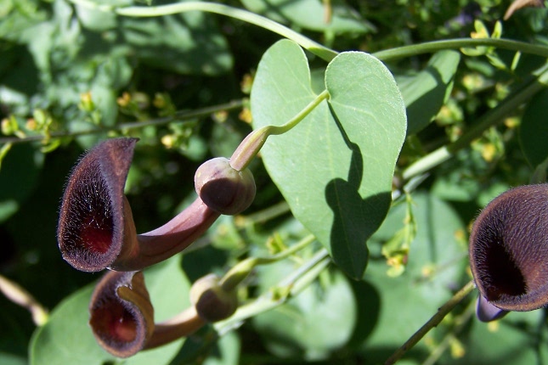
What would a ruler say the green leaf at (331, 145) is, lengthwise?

3.9 cm

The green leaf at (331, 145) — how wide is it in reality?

2.3 cm

